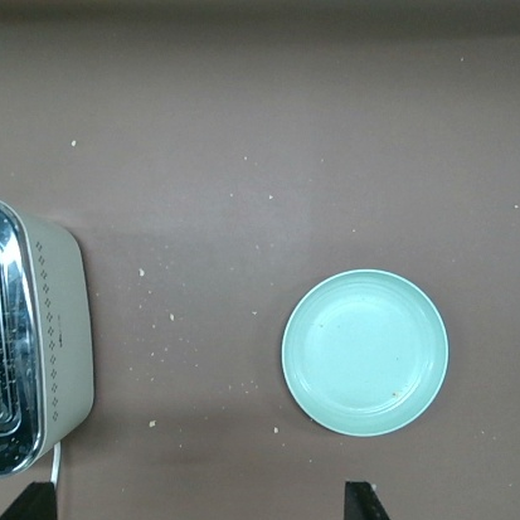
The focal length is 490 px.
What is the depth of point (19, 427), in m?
0.416
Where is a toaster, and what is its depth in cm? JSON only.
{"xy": [4, 270], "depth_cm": 41.1}
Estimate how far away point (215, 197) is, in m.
0.590
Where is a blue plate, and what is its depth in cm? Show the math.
Pixel: (364, 343)
Endpoints: (282, 352), (447, 352)
Size in the image = 447 - 282 = 165 px
True size ≈ 19.6 cm
Distance = focal length * true size / size in the image = 490 * 19.6 / 165 = 58.2 cm
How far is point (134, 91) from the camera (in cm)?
58.6
